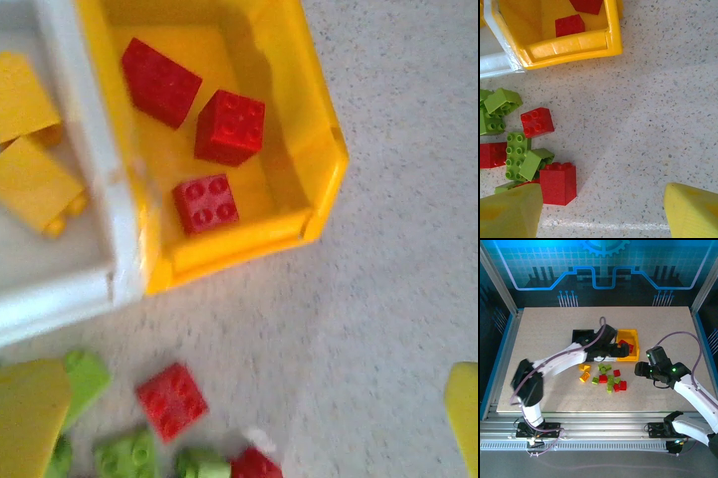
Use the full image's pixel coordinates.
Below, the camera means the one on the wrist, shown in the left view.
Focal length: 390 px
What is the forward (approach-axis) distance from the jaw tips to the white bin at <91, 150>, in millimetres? 89
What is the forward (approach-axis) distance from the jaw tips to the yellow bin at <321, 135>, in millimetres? 152
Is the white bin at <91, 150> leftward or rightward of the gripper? left
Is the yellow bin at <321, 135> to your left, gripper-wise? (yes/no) No
